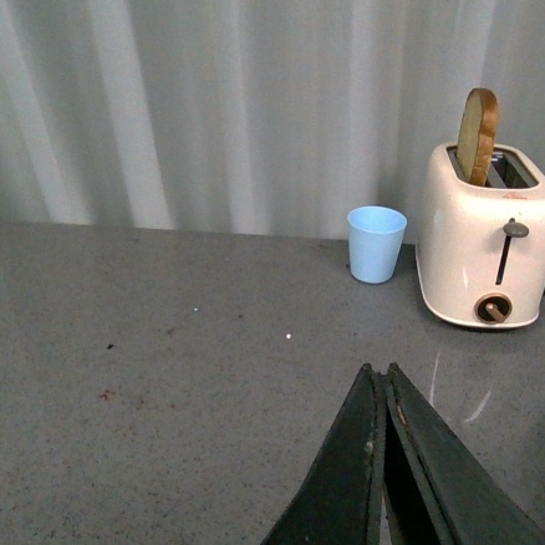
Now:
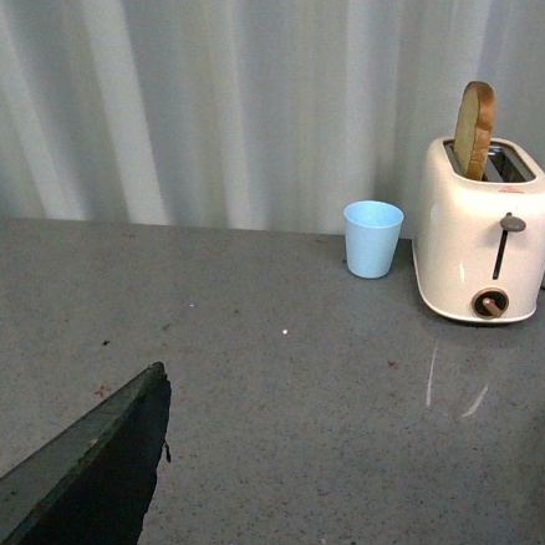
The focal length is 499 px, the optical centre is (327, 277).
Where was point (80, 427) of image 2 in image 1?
on the gripper
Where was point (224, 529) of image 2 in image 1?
[228, 533]
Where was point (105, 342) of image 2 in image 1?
[109, 346]
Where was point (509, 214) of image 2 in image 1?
[512, 220]
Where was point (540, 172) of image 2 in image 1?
[543, 178]
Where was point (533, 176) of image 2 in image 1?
[536, 182]
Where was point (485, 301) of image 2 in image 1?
[488, 307]
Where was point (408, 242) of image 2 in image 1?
[412, 247]
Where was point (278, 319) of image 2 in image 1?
[281, 323]
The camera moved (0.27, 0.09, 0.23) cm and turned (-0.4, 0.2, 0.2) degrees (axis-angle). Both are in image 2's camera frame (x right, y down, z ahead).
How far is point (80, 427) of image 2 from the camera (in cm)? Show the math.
Match in image 1: it moves with the camera, so can't triangulate
Depth by eye ≈ 7.7 cm
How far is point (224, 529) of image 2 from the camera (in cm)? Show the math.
Match in image 1: (228, 533)
Lens distortion: small
With the camera's turn undone = (228, 533) rotated by (0.4, -0.2, -0.2) degrees = (227, 529)
Shift in x = 227 - 224 = 3 px, too small to triangulate
Depth by eye ≈ 36.1 cm
